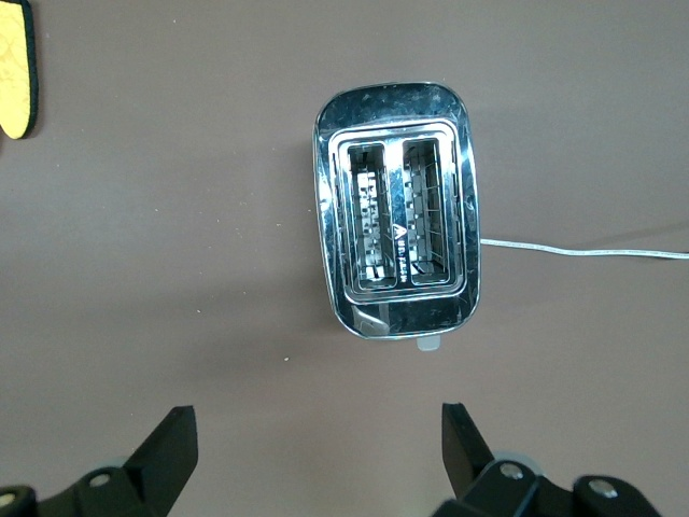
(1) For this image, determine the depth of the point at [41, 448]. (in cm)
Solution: 63.6 cm.
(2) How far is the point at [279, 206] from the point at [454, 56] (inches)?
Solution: 12.2 in.
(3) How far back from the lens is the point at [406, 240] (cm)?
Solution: 40.6 cm.
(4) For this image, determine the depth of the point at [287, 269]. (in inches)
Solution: 23.3 in.
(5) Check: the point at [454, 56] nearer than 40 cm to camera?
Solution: No.
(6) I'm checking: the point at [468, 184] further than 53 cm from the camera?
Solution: No.
